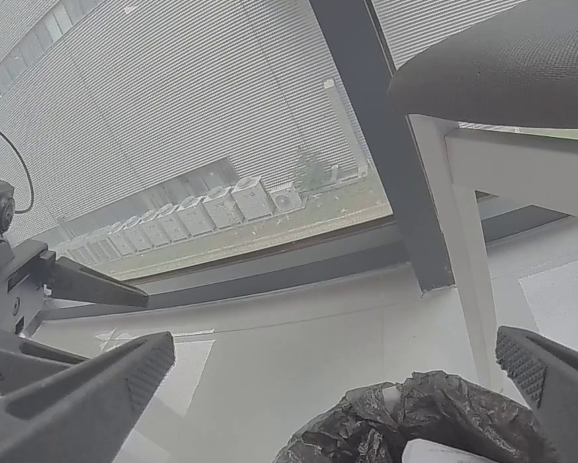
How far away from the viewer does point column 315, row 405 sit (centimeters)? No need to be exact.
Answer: 56 cm
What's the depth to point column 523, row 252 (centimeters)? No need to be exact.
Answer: 53 cm
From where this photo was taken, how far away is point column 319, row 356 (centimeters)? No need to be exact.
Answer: 64 cm
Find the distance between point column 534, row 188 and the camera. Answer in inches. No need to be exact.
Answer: 7 in
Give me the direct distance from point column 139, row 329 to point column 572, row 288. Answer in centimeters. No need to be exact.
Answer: 101 cm
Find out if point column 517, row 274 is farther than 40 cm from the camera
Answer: yep
